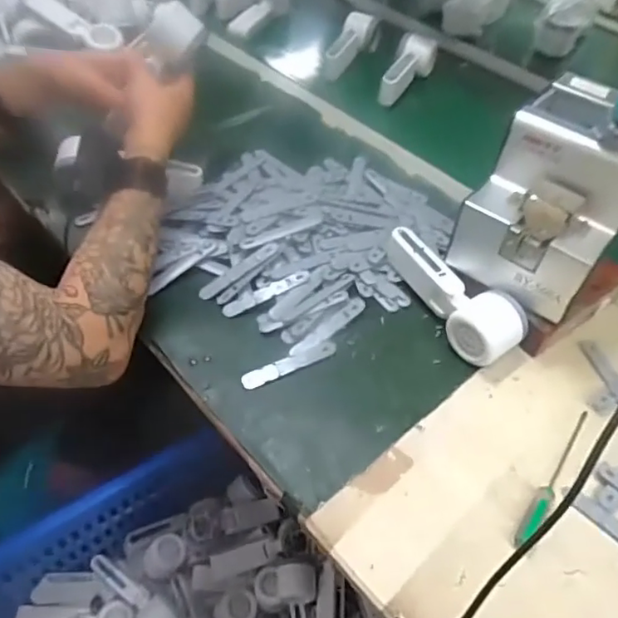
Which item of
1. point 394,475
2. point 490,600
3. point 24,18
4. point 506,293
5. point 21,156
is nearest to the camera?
point 490,600

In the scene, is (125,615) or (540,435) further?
(125,615)

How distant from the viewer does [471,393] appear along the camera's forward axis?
0.513 m

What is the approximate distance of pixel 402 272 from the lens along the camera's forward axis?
0.592 m

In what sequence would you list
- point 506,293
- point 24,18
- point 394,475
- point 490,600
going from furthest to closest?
1. point 24,18
2. point 506,293
3. point 394,475
4. point 490,600

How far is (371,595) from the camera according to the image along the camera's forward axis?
401 mm

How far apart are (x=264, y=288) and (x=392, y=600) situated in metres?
0.303

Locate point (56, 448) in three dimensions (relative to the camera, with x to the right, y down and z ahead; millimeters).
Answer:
(-337, 187, 750)

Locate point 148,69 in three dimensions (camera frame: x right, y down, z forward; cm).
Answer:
(-17.3, -25.8, 60.5)

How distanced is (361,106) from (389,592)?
0.701 m

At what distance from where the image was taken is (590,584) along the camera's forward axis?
0.408 m

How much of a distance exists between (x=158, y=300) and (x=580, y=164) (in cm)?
40.4

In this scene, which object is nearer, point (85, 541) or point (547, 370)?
point (547, 370)

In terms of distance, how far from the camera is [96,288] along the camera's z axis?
1.562 ft

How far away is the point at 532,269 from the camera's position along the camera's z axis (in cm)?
49.7

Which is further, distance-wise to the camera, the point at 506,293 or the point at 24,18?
the point at 24,18

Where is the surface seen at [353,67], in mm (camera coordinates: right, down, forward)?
(71, -387, 901)

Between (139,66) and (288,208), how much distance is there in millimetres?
218

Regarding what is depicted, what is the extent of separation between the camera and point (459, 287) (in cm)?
53.9

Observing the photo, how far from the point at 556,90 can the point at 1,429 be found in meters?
0.723

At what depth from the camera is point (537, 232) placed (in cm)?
47.9

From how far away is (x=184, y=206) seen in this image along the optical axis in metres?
0.632

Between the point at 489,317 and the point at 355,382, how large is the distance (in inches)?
5.32
